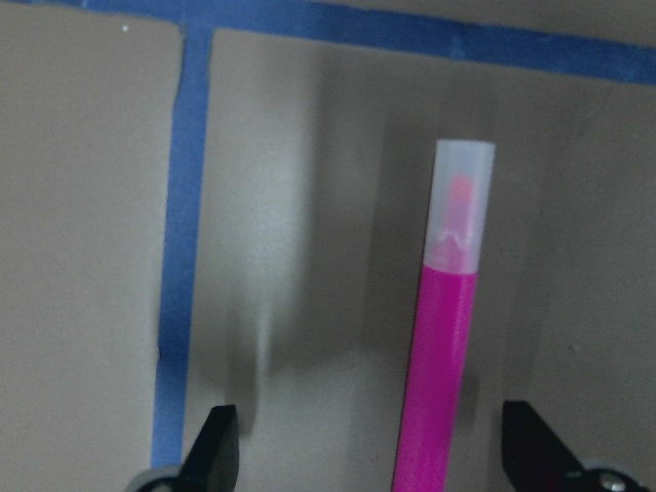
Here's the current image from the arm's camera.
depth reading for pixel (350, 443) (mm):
162
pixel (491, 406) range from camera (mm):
160
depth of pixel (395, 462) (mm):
160
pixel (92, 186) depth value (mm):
146
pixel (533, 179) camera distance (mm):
145
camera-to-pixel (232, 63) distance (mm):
138
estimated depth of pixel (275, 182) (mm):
145
